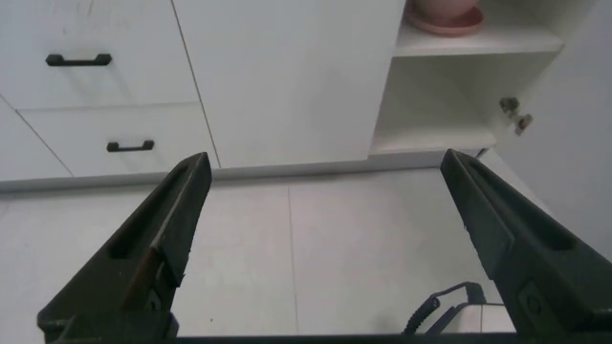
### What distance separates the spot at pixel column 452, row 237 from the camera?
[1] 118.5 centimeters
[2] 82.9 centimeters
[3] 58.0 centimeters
2

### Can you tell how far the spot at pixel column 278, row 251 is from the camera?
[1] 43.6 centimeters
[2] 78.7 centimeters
2

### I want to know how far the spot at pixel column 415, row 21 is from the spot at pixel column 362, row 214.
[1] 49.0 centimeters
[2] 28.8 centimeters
1

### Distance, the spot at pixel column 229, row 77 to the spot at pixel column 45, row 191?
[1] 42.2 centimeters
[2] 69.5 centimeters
2

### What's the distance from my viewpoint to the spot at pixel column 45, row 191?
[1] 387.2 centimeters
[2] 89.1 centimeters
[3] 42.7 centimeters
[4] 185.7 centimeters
2

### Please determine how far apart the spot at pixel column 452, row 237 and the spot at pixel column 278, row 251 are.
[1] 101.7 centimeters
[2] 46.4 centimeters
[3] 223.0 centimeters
2

